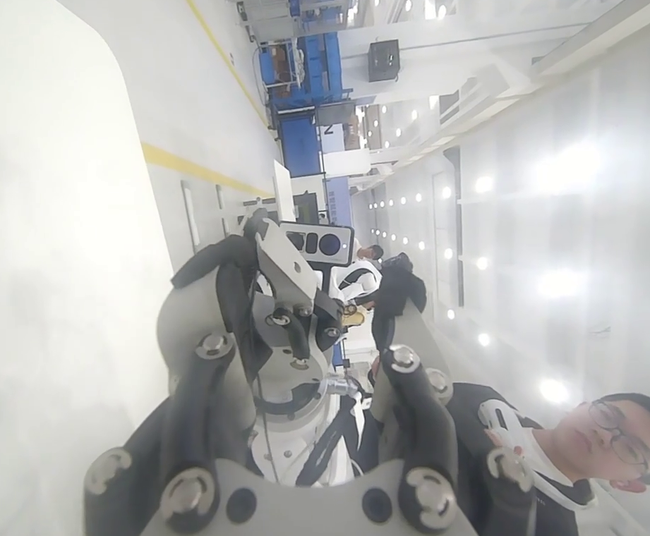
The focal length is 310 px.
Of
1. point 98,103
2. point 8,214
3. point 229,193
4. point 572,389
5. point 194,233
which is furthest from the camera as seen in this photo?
point 572,389

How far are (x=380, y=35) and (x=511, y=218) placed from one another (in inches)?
165.58

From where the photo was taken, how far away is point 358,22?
632.7 centimetres

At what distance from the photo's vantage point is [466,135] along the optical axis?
24.268 ft

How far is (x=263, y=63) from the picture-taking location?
17.604 feet

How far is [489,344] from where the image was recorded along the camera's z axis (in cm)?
658.3

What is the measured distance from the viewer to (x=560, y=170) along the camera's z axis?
18.153ft

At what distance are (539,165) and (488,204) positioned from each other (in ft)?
3.672

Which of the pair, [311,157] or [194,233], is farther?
[311,157]

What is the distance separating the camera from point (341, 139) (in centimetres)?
720.0

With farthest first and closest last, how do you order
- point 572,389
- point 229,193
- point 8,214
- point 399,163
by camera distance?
1. point 399,163
2. point 572,389
3. point 229,193
4. point 8,214

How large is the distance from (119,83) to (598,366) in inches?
256.71

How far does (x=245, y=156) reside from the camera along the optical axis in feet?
12.547

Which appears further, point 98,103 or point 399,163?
point 399,163

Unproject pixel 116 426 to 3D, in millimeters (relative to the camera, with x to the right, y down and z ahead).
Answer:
(-246, 187, 354)

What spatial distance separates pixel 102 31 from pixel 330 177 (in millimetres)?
5909

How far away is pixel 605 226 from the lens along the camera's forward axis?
486.6cm

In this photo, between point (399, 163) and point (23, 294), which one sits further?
point (399, 163)

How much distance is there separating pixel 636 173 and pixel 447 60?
12.327 feet

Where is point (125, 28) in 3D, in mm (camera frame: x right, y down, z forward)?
(-1039, -1234, 1656)

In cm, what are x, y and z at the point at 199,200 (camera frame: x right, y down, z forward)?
(-95.1, -49.9, 236.0)

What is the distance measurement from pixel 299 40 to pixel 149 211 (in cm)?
622.1

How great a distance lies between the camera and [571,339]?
205.35 inches
